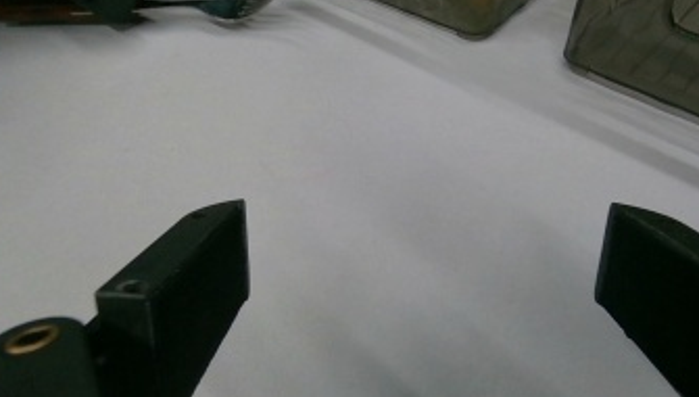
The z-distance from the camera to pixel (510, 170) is 165 mm.
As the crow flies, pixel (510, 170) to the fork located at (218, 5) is 193 mm.
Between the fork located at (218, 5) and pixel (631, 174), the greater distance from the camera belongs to the fork located at (218, 5).
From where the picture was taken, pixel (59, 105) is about 237 mm away.
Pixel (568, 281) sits 135 mm from the camera.
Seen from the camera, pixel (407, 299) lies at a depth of 141 mm.
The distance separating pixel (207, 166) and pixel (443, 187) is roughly 98 mm.
